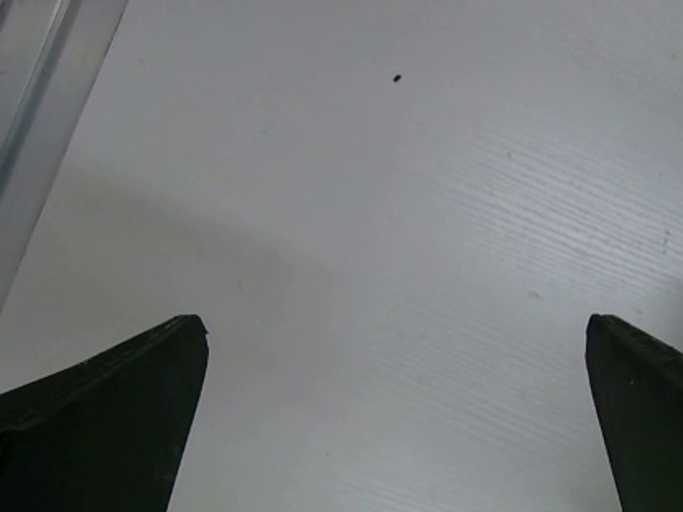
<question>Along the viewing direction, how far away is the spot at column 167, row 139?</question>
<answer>0.330 m</answer>
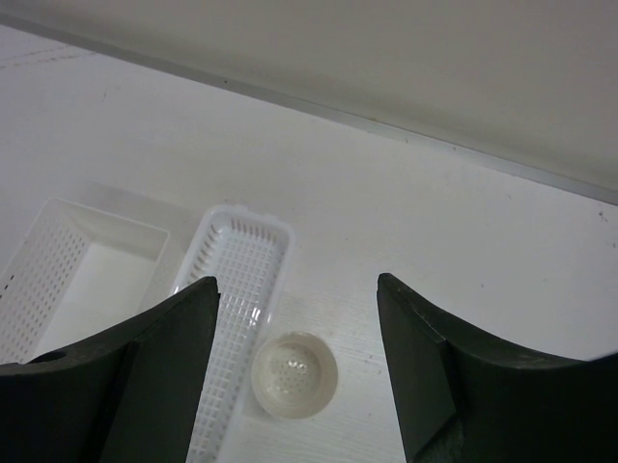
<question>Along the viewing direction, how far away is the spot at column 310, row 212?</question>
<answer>0.470 m</answer>
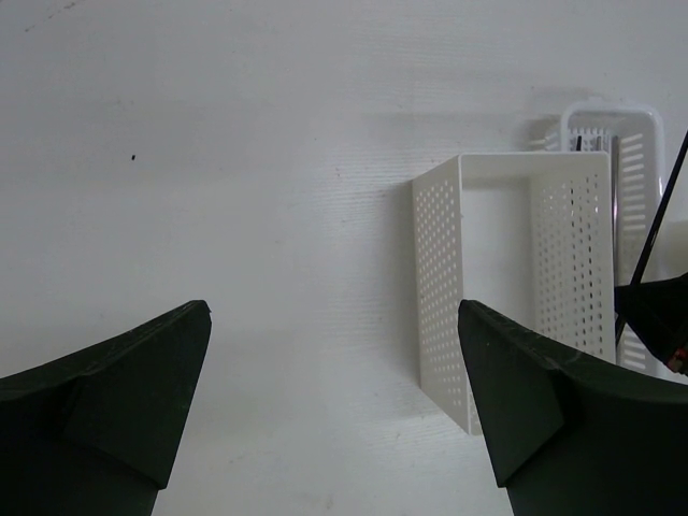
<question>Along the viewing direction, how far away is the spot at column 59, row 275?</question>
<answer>0.337 m</answer>
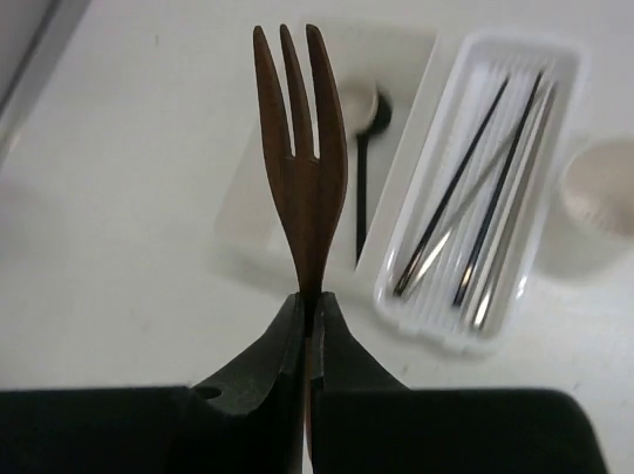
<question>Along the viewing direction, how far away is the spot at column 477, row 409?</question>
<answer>0.032 m</answer>
